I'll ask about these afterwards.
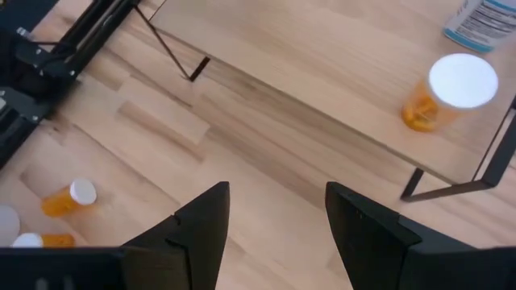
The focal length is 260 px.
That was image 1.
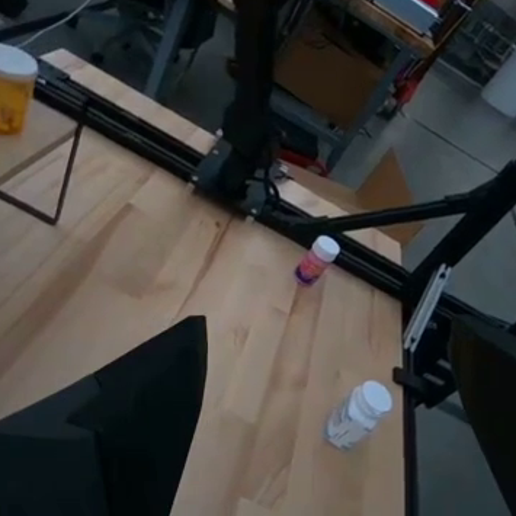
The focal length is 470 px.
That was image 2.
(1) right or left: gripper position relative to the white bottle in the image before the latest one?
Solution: left
